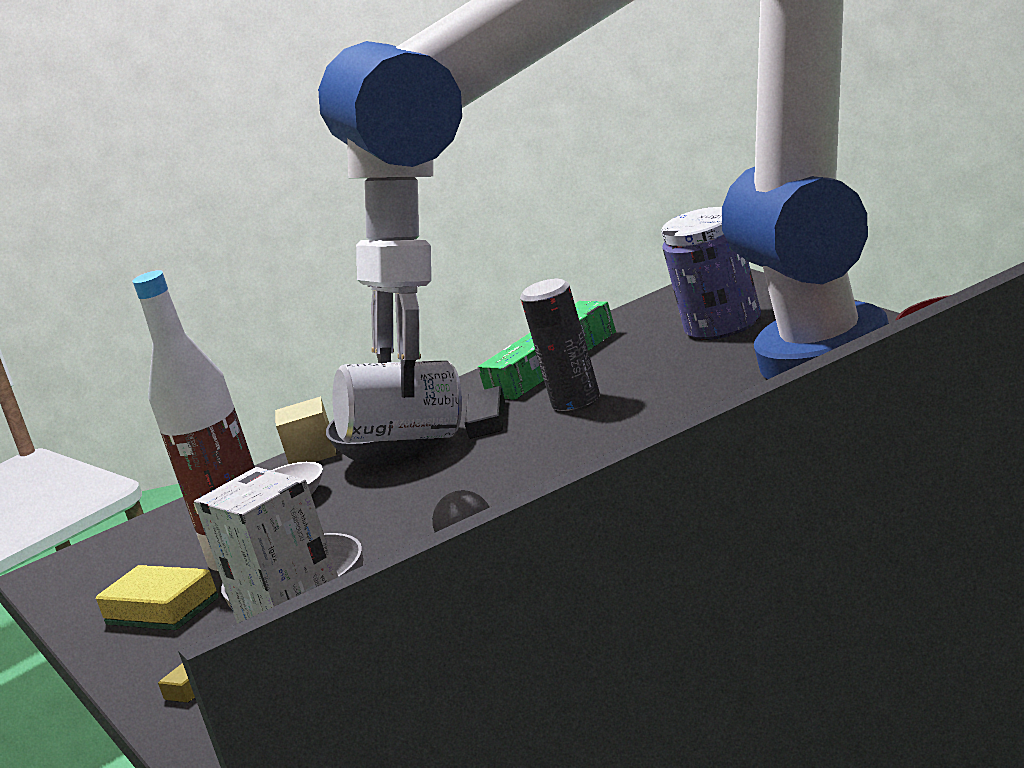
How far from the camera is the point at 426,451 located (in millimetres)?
2388

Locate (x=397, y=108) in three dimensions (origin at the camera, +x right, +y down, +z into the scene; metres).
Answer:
(-0.105, -0.253, 2.093)

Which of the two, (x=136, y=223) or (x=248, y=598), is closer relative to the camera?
(x=248, y=598)

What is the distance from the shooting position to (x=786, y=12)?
2.203 meters

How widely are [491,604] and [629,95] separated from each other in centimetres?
309.4

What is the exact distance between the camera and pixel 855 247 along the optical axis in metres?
2.256

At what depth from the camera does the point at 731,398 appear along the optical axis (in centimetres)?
162.7

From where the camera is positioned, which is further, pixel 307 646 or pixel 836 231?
pixel 836 231

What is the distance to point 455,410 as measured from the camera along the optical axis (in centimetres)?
215.3

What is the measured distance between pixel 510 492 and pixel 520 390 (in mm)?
259

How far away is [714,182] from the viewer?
15.093 feet

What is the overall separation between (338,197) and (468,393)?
2.236 meters

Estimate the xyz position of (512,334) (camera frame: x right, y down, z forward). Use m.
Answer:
(0.001, -0.104, 4.781)

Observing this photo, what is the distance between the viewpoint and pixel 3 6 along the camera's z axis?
15.247 ft

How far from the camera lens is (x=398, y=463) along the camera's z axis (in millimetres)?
2382

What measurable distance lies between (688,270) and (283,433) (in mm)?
470

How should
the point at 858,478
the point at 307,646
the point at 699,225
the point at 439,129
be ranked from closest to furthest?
the point at 307,646 → the point at 858,478 → the point at 439,129 → the point at 699,225
